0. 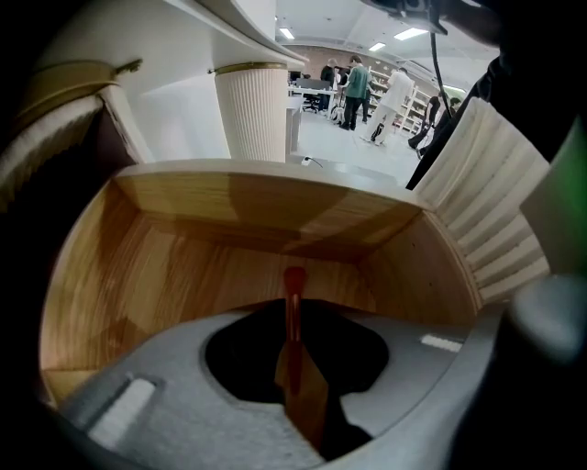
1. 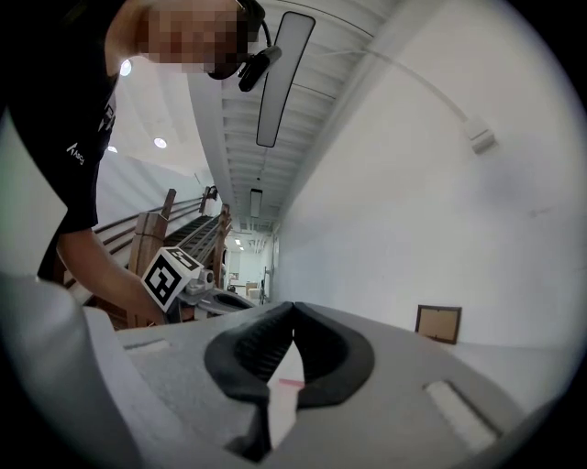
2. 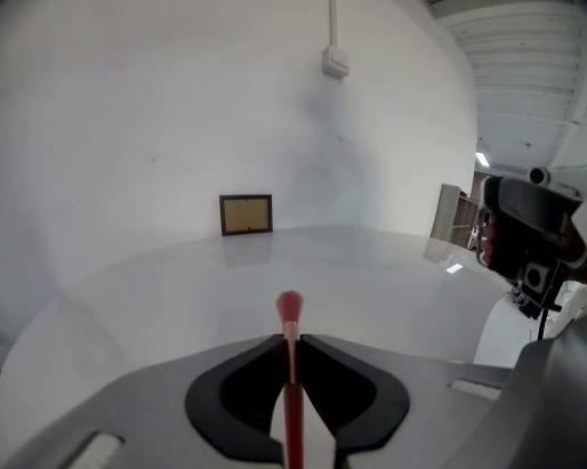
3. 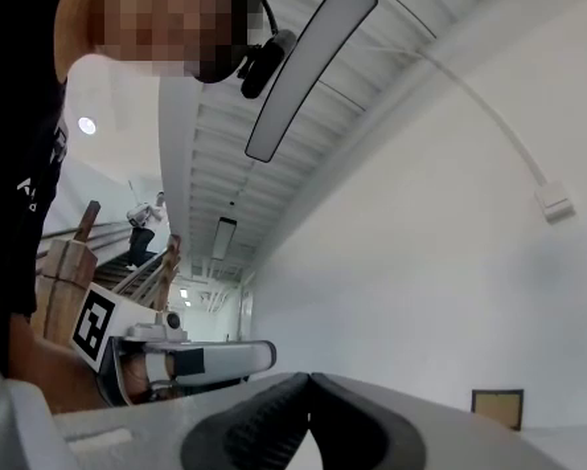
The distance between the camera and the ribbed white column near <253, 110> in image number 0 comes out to 1.3 feet.
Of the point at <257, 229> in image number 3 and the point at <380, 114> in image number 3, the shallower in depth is the point at <380, 114> in image number 3.
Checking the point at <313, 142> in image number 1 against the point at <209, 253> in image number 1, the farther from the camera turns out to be the point at <209, 253> in image number 1.
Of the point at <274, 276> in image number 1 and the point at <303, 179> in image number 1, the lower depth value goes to the point at <303, 179> in image number 1.
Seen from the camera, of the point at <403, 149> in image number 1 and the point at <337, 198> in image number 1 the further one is the point at <337, 198> in image number 1.
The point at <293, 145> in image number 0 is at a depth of 5.5 feet.
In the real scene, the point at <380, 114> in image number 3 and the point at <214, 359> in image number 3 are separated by 5.7 feet, point to point.
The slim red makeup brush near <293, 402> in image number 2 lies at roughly 0.3 feet from the camera.
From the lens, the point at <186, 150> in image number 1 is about 8.4 feet away.
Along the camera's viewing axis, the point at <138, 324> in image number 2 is 0.5 feet out.
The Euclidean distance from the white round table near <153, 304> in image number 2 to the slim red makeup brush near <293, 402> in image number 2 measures 0.8 feet.
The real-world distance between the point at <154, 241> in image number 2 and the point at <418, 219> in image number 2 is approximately 4.3 feet.
